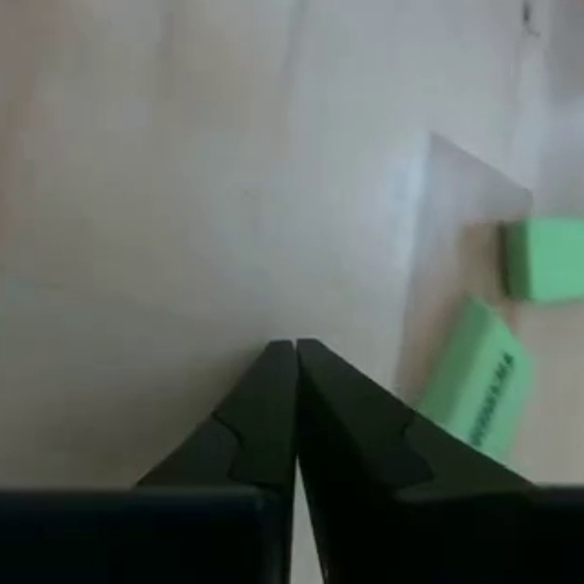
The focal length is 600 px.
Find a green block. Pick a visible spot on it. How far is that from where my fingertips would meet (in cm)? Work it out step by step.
Where the fingertips would meet: at (298, 363), depth ≈ 11.0 cm
Green block: at (566, 255), depth ≈ 15.4 cm
Ahead = object depth - fingertip depth = 15.4 - 11.0 = 4.4 cm
Right of the fingertips ≈ 7.4 cm
Down from the fingertips ≈ -2.0 cm
Total distance = sqrt(ahead^2 + right^2 + down^2) = sqrt(4.4^2 + 7.4^2 + (-2.0)^2) = 8.8 cm
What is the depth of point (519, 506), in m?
0.036
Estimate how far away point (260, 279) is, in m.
0.111
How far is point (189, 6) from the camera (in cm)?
10.4
